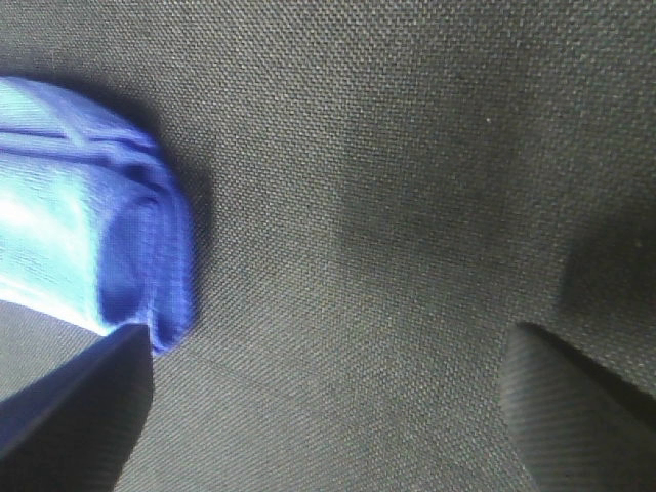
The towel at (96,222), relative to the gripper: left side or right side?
Left
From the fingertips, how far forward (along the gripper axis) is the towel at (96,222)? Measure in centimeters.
About 6.1 cm
